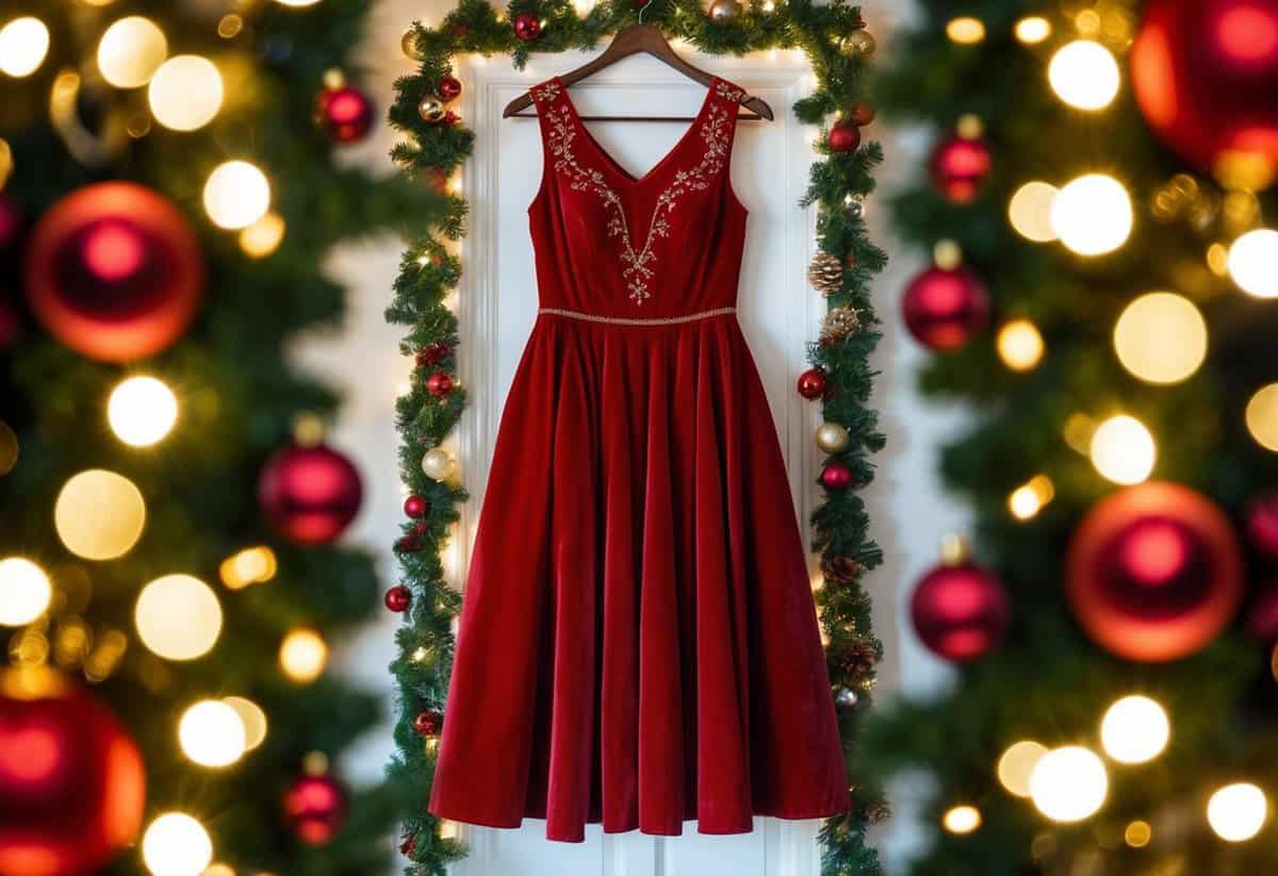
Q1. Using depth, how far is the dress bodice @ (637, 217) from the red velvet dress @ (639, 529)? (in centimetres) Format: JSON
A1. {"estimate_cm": 48.5}

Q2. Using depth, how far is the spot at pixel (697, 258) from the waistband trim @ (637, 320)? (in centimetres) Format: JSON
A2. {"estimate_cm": 13.7}

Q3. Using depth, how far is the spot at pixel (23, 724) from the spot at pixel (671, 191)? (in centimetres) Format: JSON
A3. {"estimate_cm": 135.0}

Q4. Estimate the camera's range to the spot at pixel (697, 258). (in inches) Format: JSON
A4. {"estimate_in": 92.9}

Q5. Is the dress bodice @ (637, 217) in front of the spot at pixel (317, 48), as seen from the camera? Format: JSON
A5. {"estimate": false}

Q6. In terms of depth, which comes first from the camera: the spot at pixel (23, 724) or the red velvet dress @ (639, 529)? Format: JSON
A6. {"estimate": "spot at pixel (23, 724)"}

